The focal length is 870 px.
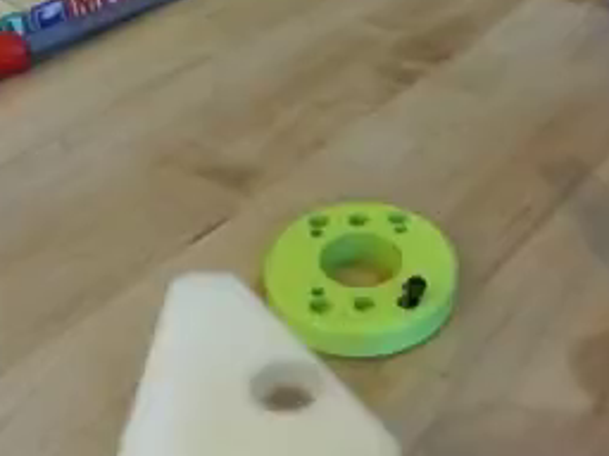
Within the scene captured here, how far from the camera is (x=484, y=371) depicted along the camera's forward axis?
368 millimetres

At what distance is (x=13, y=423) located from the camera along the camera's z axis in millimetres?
367

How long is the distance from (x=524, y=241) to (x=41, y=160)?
0.275 m

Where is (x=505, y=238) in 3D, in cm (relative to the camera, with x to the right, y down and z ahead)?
(10.2, 0.6, 43.2)

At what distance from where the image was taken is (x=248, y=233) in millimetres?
448

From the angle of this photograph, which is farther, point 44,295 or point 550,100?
point 550,100

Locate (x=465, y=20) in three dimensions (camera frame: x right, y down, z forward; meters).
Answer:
(0.118, -0.153, 0.620)

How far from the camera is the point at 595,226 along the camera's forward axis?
1.429ft

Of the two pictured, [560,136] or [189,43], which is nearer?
[560,136]

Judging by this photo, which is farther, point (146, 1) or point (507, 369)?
point (146, 1)

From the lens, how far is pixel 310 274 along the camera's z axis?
39.2cm

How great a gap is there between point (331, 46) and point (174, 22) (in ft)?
0.397

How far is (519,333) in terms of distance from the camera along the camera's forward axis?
0.383 metres

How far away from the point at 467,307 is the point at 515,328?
24 mm

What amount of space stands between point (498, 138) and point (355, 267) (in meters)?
0.141

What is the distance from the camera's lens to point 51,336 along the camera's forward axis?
0.403 metres

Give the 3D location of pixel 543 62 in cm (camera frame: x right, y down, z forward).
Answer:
(16.2, -11.2, 56.8)

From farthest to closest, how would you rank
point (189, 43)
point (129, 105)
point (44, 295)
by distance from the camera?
point (189, 43) > point (129, 105) > point (44, 295)

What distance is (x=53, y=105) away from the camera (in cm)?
55.6

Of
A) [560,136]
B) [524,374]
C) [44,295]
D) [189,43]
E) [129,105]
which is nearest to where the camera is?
[524,374]

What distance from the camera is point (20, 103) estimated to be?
56.1cm

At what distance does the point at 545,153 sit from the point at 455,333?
0.505 ft

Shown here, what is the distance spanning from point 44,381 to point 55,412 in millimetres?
19
